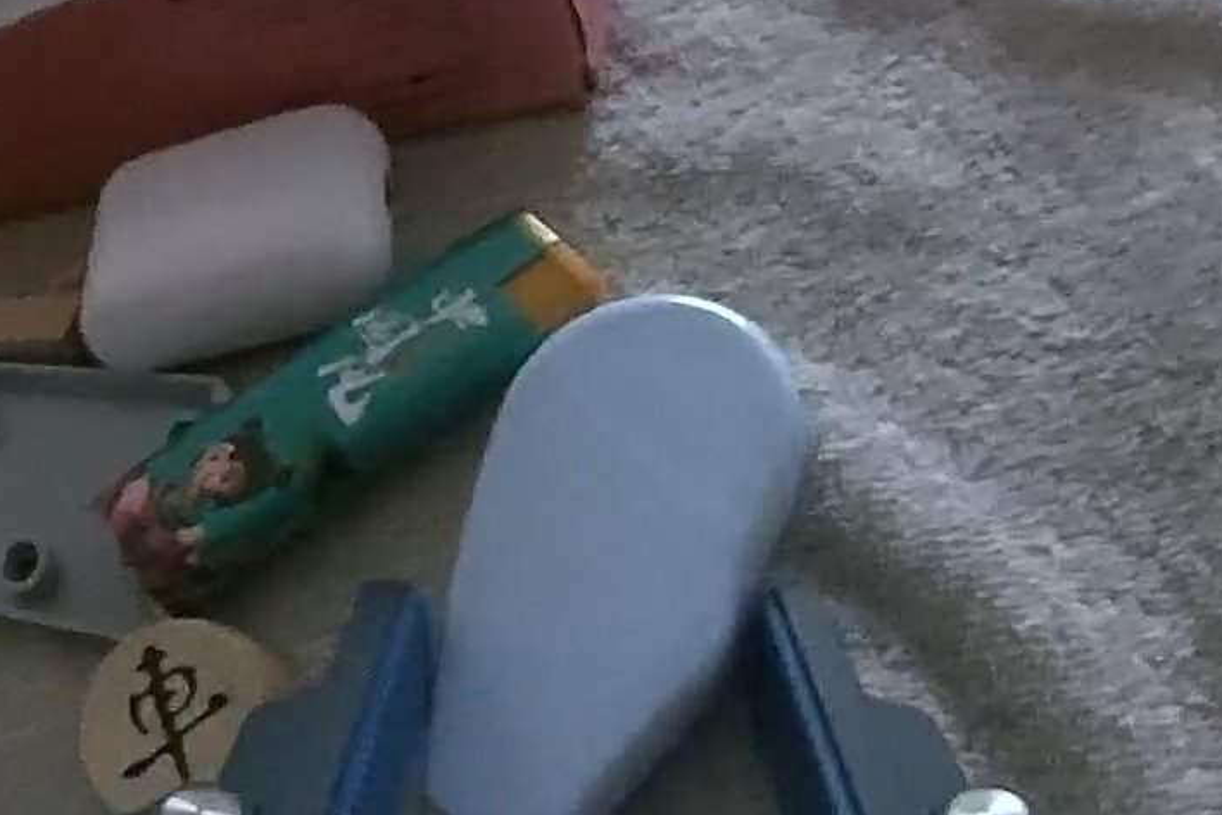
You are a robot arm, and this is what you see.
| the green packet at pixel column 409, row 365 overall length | 78 mm |
